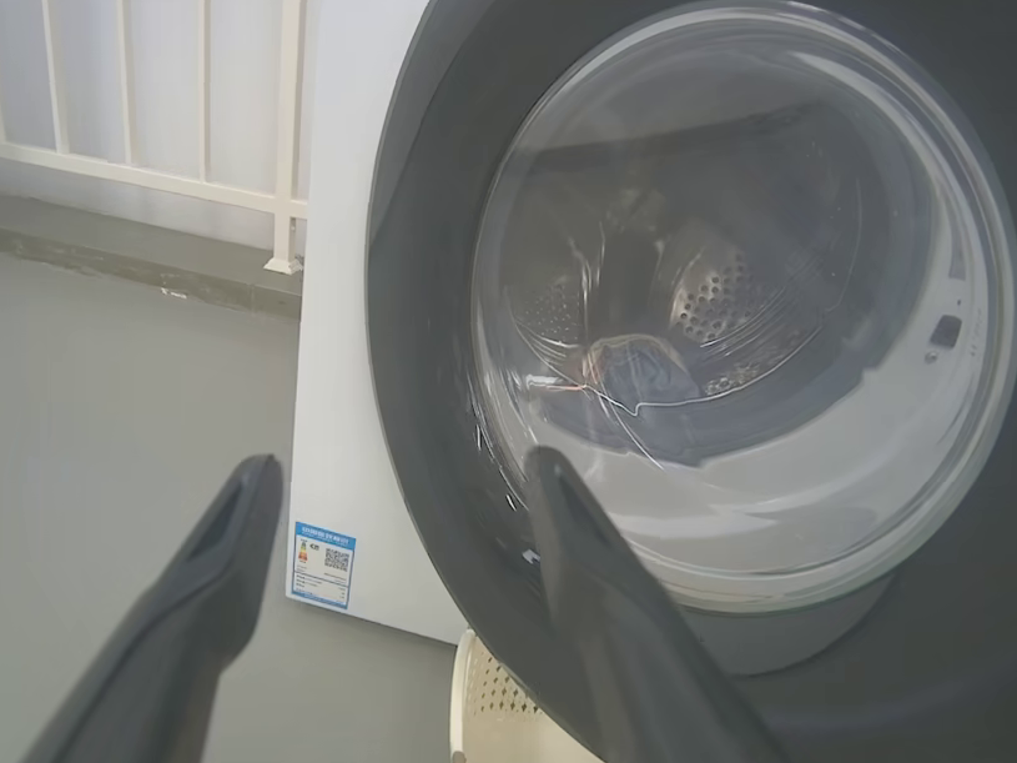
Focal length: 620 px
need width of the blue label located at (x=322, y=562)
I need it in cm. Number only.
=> 6.6
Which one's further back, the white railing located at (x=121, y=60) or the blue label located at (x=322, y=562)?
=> white railing
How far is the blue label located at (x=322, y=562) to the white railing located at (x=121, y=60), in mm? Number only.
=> 1008
